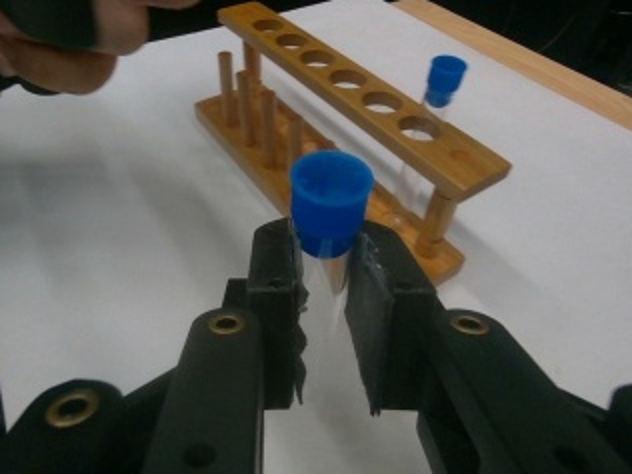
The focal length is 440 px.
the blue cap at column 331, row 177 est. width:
13 millimetres
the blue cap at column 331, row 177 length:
20 millimetres
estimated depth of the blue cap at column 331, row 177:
75 millimetres
